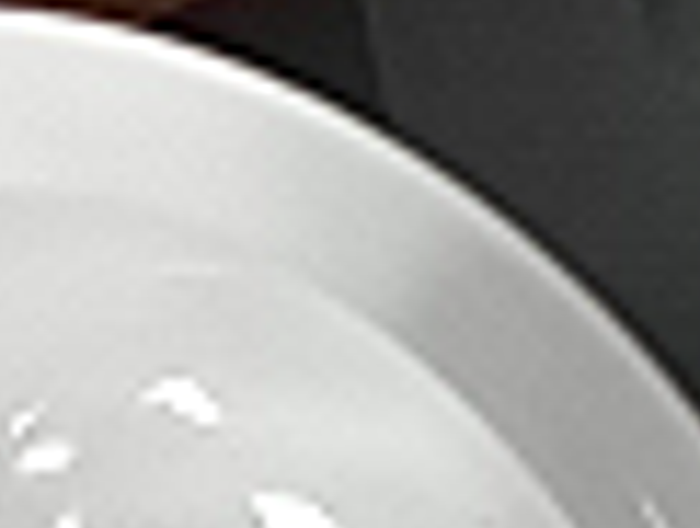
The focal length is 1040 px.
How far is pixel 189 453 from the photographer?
16.1cm

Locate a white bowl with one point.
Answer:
(120, 464)

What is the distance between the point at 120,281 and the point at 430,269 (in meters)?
0.05

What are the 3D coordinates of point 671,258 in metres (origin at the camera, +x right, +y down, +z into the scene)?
(0.126, -0.002, 0.396)

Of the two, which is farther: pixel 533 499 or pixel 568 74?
pixel 568 74

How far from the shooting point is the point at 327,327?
0.486 ft

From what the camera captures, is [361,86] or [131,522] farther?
[361,86]

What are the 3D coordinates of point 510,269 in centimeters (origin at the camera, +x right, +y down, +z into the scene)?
(1.8, 0.1, 11.6)

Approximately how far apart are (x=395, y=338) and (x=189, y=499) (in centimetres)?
4.8

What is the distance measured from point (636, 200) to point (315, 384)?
0.935ft

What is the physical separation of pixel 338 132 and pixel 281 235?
0.057 ft

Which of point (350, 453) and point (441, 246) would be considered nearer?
point (441, 246)

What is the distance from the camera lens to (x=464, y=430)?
142mm

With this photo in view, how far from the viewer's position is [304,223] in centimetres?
12.8

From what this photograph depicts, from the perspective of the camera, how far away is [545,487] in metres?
0.13

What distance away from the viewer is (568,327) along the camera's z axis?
114 millimetres

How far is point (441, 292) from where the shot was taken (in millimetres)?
121

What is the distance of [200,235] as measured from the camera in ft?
0.47
